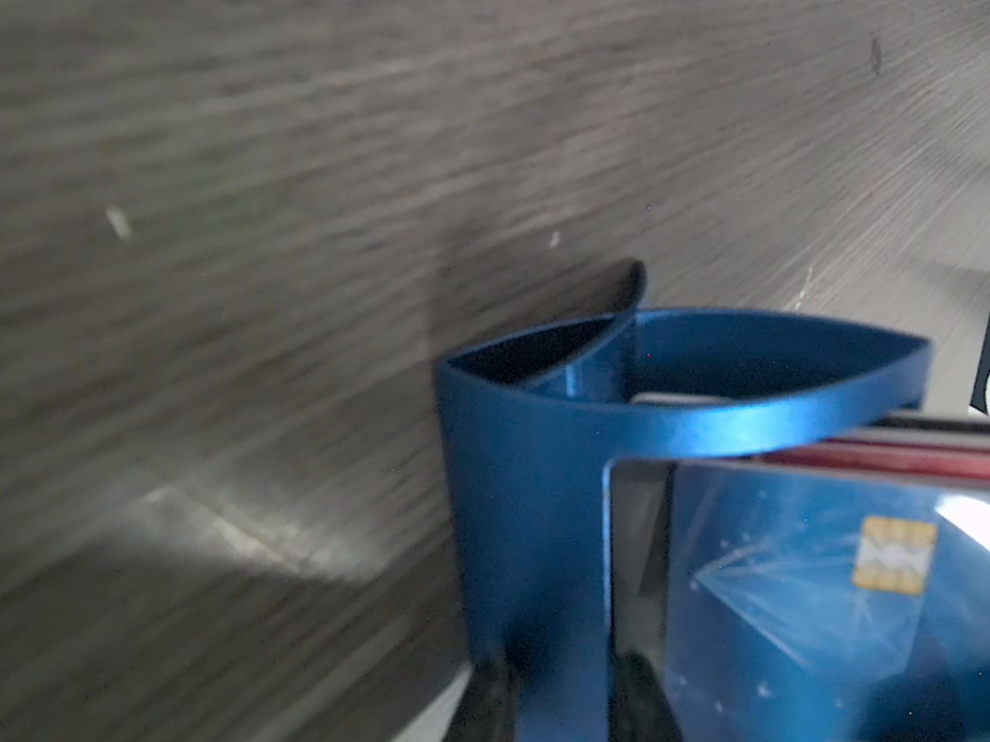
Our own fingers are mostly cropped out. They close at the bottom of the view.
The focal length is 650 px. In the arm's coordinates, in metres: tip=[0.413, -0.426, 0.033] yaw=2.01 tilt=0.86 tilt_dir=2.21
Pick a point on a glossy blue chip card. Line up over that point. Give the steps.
Glossy blue chip card: pixel (792, 655)
Where the gripper would land: (540, 702)
Gap right in the picture ≈ 0.014 m
Gap up in the picture ≈ 0.016 m
Picture right, in the arm's axes = (cos(yaw), sin(yaw)) = (cos(2.01), sin(2.01)) = (-0.425, 0.905)
Picture up, in the arm's axes = (-sin(yaw), cos(yaw)) = (-0.905, -0.425)
Move = gap right × picture right + gap up × picture up = 0.014 × (-0.425, 0.905) + 0.016 × (-0.905, -0.425) = (-0.020, 0.006) m
Goal = tip + move = (0.413, -0.426) + (-0.020, 0.006) = (0.393, -0.420) m
Length of the move = √((-0.020)² + 0.006²) = 0.021 m
Already lined up (within 0.02 m)? 0.021 ≥ 0.02, so no
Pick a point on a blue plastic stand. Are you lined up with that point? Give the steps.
Blue plastic stand: pixel (509, 492)
Where the gripper would land: (540, 702)
Gap right in the picture ≈ -0.008 m
Gap up in the picture ≈ 0.037 m
Picture right, in the arm's axes = (cos(yaw), sin(yaw)) = (cos(2.01), sin(2.01)) = (-0.425, 0.905)
Picture up, in the arm's axes = (-sin(yaw), cos(yaw)) = (-0.905, -0.425)
Move = gap right × picture right + gap up × picture up = -0.008 × (-0.425, 0.905) + 0.037 × (-0.905, -0.425) = (-0.030, -0.023) m
Goal = tip + move = (0.413, -0.426) + (-0.030, -0.023) = (0.383, -0.449) m
Length of the move = √((-0.030)² + (-0.023)²) = 0.038 m
Lined up (within 0.02 m)? 0.038 ≥ 0.02, so no
